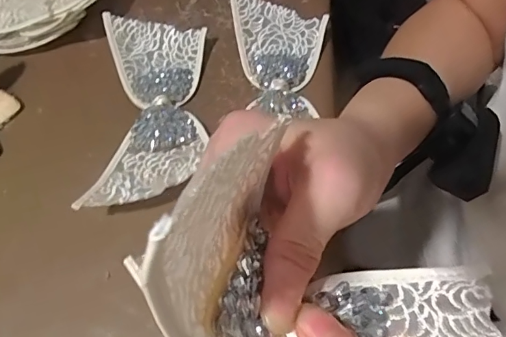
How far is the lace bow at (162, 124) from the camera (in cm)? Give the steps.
Opposite edges: (160, 22), (130, 204)
Physical size ≈ 16.2 cm
Apparent size = √((160 - 130)² + (204 - 22)²) = 184 px
Focal length ≈ 460 px
Distance = focal length × physical size / apparent size = 460 × 16.2 / 184 = 40.5 cm
